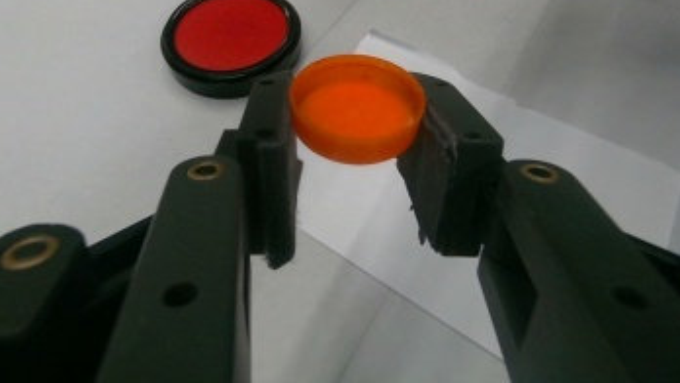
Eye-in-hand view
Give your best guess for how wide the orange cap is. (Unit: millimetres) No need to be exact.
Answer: around 24 mm
